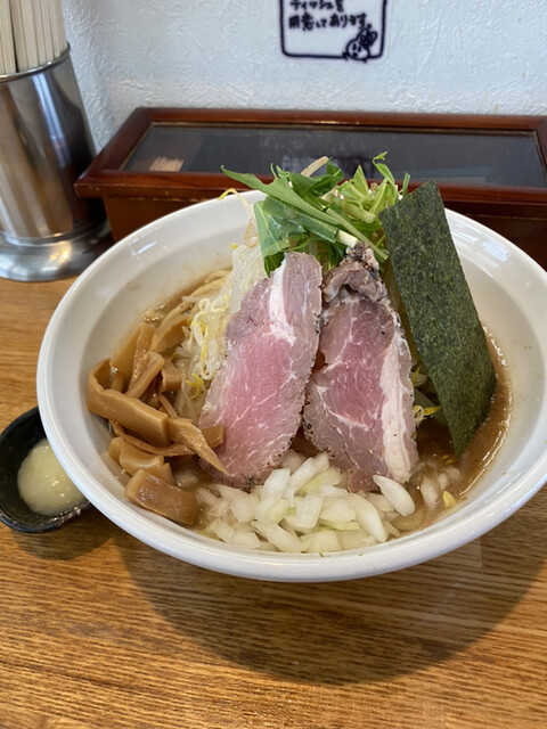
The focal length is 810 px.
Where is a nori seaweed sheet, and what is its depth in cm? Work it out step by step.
Pixel: (441, 310)
Edges: (409, 194), (468, 442)
Size in the image = sqrt((468 - 409)^2 + (442 - 194)^2) = 255 px
Physical size: about 10.2 cm
Distance from the camera = focal length * physical size / size in the image = 810 * 10.2 / 255 = 32.4 cm
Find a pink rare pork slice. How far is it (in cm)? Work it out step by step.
Pixel: (361, 377)
Edges: (352, 252), (368, 489)
Size in the image = sqrt((368 - 352)^2 + (489 - 252)^2) = 238 px
Physical size: about 9.3 cm
Distance from the camera = focal length * physical size / size in the image = 810 * 9.3 / 238 = 31.7 cm
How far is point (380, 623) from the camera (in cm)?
29.7
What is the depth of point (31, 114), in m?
0.440
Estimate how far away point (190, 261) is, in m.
0.409
